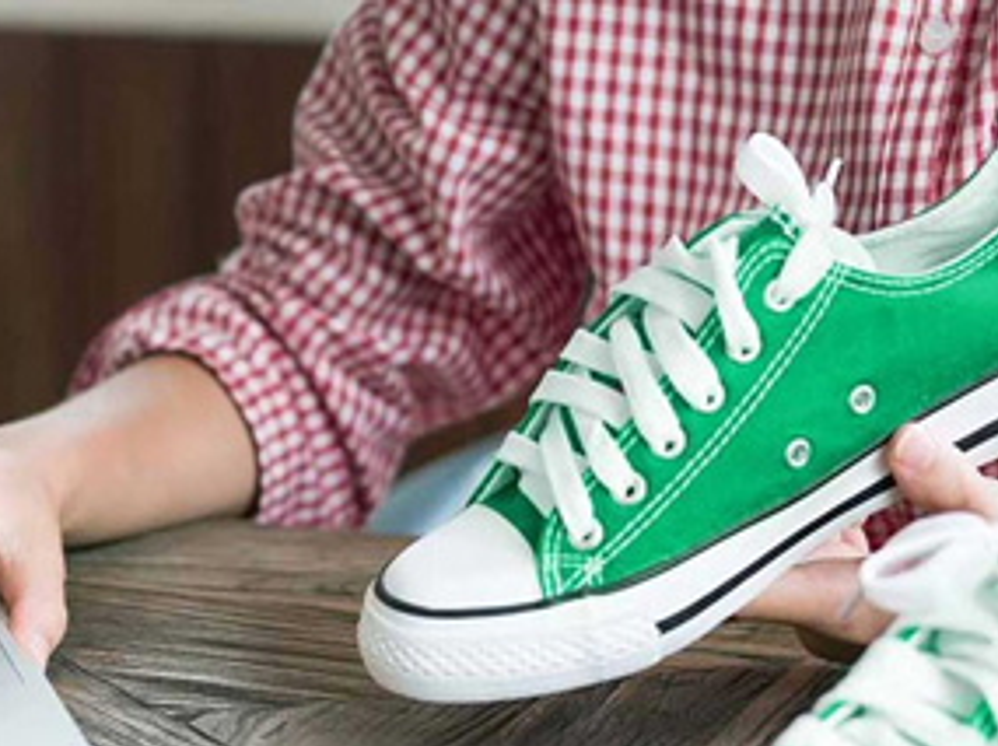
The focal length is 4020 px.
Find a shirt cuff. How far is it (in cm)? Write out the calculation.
Location: (253, 390)
Endpoints: (145, 302), (365, 516)
Span in the image = √((365 − 145)² + (516 − 302)²) = 307 px
True span ≈ 12.3 cm
Distance = focal length × true span ÷ span in the image = 4020 × 12.3 ÷ 307 = 161.1 cm
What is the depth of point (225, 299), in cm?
163.7
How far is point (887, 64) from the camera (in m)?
1.52
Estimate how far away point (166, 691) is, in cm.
128.1
